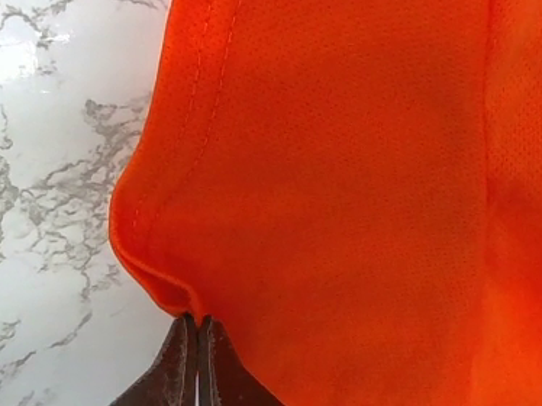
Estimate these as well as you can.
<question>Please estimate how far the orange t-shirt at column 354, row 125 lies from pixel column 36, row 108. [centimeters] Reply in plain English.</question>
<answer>Just about 8.0 centimeters.</answer>
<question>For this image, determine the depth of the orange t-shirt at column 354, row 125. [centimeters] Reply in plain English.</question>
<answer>Around 15.1 centimeters.</answer>
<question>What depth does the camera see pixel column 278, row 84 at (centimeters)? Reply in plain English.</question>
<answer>Pixel column 278, row 84 sits about 14.4 centimeters away.</answer>
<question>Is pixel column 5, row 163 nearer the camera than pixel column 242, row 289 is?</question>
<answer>yes</answer>
